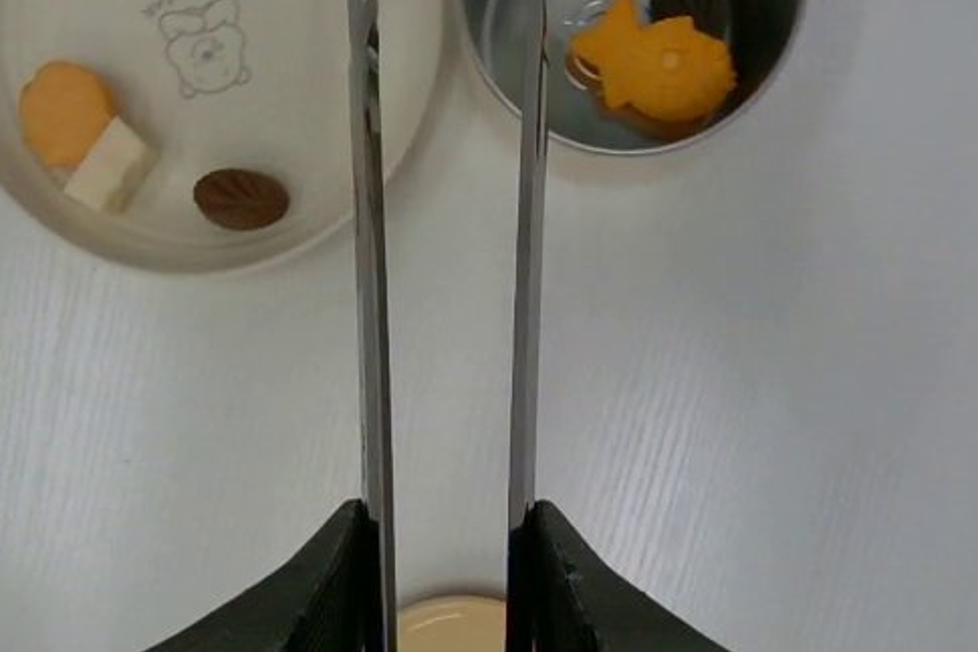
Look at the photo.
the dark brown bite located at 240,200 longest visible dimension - 3.7 cm
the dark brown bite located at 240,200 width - 2.4 cm
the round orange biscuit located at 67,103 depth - 30.8 cm
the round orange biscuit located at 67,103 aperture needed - 3.6 cm
